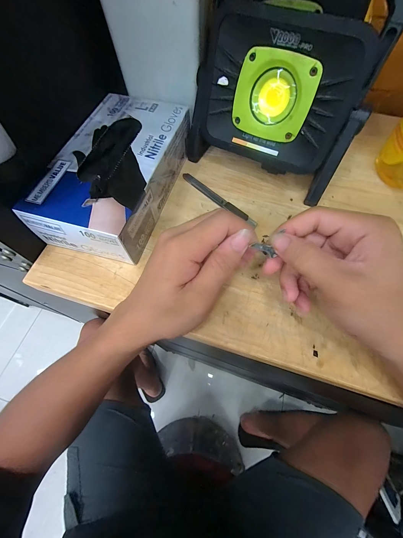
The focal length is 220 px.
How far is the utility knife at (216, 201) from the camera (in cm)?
30.5
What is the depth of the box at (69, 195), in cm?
28.6
